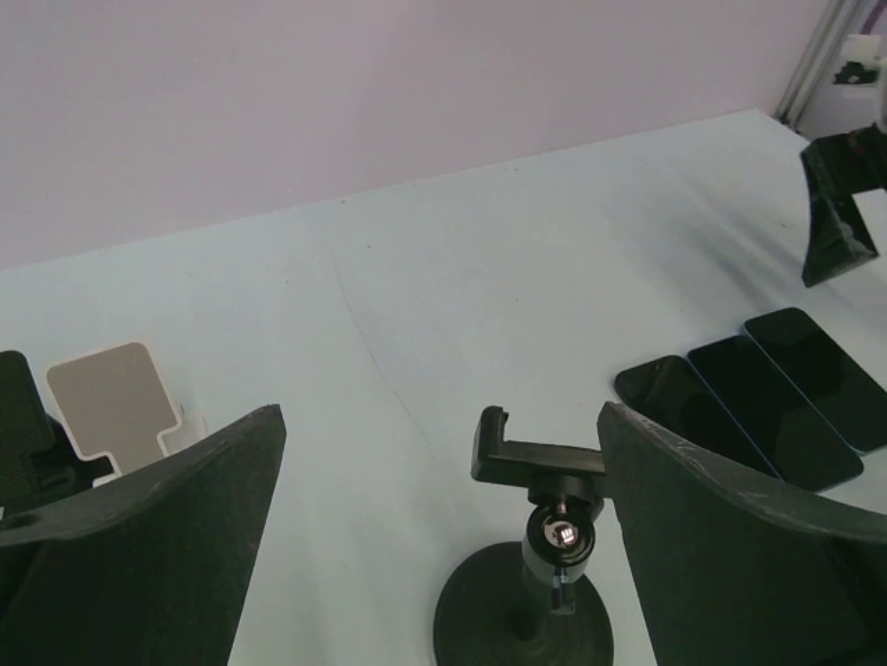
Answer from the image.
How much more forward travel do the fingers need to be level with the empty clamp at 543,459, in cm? ~1.8 centimeters
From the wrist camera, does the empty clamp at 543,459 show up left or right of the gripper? Right
